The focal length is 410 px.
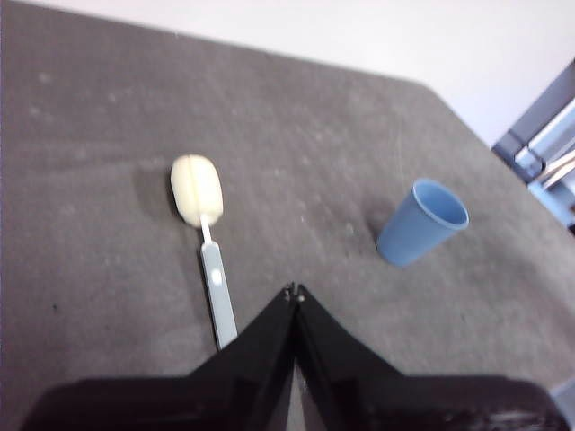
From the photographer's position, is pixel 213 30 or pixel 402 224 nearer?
pixel 402 224

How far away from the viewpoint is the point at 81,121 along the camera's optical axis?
19.50 inches

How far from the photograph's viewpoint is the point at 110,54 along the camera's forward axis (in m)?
0.612

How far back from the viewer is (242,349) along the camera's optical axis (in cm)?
8.9

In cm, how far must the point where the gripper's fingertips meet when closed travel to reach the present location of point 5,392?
27.4

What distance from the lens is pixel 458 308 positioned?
0.565 meters

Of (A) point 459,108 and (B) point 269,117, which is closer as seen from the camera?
(B) point 269,117

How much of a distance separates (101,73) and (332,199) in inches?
14.64

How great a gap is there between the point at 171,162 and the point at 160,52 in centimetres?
26.6

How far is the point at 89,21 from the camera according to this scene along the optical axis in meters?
0.646

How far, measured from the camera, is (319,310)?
107 mm

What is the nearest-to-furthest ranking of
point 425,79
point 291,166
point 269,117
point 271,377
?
point 271,377
point 291,166
point 269,117
point 425,79

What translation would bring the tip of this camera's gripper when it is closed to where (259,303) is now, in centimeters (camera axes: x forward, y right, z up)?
(29.9, -3.7, -6.5)

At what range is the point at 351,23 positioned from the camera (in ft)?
2.932

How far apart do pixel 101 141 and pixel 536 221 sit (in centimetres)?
83.9

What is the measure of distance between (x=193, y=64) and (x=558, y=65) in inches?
50.55

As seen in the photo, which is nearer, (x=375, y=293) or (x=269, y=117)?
(x=375, y=293)

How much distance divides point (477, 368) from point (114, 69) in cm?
63.2

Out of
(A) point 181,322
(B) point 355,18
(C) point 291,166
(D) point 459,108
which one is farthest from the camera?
(D) point 459,108

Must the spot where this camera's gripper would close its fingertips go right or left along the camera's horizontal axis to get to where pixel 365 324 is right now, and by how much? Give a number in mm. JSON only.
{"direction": "right", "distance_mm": 82}

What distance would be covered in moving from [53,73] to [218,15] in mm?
337

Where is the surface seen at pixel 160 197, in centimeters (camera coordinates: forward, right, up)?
(46.7, -15.4, 2.1)

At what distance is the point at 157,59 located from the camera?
2.152 feet

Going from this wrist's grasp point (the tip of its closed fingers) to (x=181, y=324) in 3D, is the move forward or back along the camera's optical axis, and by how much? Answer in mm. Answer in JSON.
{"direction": "forward", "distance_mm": 245}

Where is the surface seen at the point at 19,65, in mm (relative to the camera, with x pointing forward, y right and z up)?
(512, -346, 190)

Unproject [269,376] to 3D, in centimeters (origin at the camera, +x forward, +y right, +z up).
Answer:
(8.4, -0.5, -3.3)

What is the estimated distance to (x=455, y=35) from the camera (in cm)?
105.8
